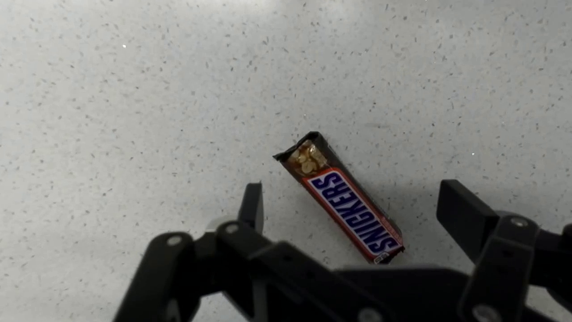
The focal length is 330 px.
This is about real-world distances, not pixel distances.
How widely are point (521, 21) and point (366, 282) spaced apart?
0.755 feet

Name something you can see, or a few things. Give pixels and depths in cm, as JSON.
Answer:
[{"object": "candy bar", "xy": [348, 210], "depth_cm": 22.8}]

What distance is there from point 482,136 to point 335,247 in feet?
0.448

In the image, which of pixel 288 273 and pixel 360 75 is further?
pixel 360 75

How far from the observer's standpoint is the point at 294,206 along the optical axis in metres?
0.249

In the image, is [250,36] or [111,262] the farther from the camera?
[111,262]

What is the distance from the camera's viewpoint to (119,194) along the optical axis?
249mm

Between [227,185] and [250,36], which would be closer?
[250,36]

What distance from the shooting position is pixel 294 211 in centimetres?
25.0

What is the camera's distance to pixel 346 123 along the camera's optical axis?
0.778ft

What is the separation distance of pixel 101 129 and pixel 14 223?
0.106 meters

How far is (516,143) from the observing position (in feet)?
0.781

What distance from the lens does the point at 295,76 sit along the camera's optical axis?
23.1 centimetres

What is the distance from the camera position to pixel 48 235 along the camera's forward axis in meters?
0.256

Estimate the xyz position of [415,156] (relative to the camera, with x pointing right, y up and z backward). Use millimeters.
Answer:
(94, 1, -241)

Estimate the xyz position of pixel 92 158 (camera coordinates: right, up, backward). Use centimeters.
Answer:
(-14.7, -0.1, -24.4)

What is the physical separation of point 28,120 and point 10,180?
0.165ft

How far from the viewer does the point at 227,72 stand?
0.760 ft
